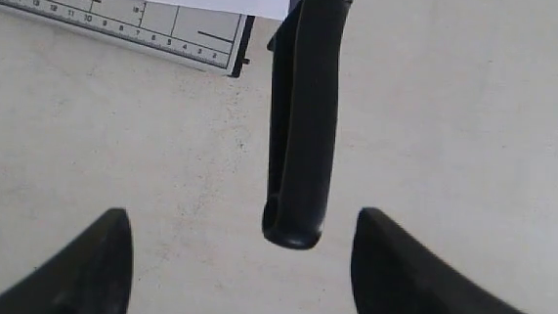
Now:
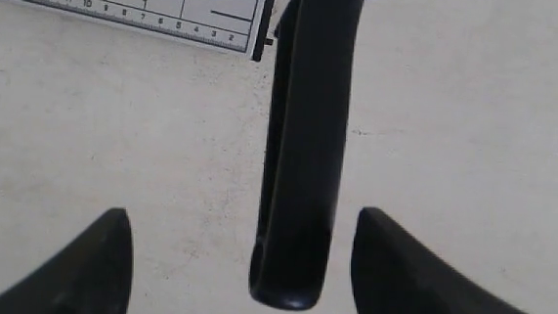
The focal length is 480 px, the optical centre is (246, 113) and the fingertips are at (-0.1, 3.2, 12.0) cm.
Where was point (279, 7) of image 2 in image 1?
[257, 31]
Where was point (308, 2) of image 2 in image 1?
[305, 19]
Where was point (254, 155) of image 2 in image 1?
[224, 164]
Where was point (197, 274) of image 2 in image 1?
[168, 275]
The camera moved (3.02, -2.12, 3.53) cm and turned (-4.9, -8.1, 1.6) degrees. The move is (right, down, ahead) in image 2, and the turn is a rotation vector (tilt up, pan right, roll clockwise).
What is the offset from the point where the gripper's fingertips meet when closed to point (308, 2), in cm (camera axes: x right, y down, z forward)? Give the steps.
In image 1: (305, 19)
Lens distortion: small
Without the rotation = (305, 19) rotated by (4.9, 8.1, -1.6) degrees = (374, -31)
Shift in x = 374 - 308 = 66 px
Pixels from centre = 374 - 246 = 128 px
Depth = (focal length × move right - pixels from centre × move ahead) / shift = (480 × 3.02 - 128 × 3.53) / 66 = (1449.6 - 451.84) / 66 = 997.76 / 66 = 15.1 cm
Right of the camera = (x - centre x) × depth / focal length = (308 - 246) × 15.1 / 480 = 2.0 cm
Down from the camera = (y - centre y) × depth / focal length = (2 - 113) × 15.1 / 480 = -3.5 cm
From the fingertips = (right, down, depth) - fingertips = (2.0, -3.5, 15.1) - (-0.1, 3.2, 12.0) = (2.1, -6.7, 3.1) cm
Between the fingers? no
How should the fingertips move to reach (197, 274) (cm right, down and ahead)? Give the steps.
In image 1: (168, 275)
Lens distortion: small
Without the rotation = (168, 275) rotated by (4.9, 8.1, -1.6) degrees = (241, 230)
Shift in x = 241 - 197 = 44 px
Pixels from centre = 241 - 246 = -5 px
Depth = (focal length × move right - pixels from centre × move ahead) / shift = (480 × 3.02 - (-5) × 3.53) / 44 = (1449.6 - (-17.65)) / 44 = 1467.25 / 44 = 33.3 cm
Right of the camera = (x - centre x) × depth / focal length = (197 - 246) × 33.3 / 480 = -3.4 cm
Down from the camera = (y - centre y) × depth / focal length = (274 - 113) × 33.3 / 480 = 11.2 cm
From the fingertips = (right, down, depth) - fingertips = (-3.4, 11.2, 33.3) - (-0.1, 3.2, 12.0) = (-3.3, 8.0, 21.3) cm
Between the fingers? no
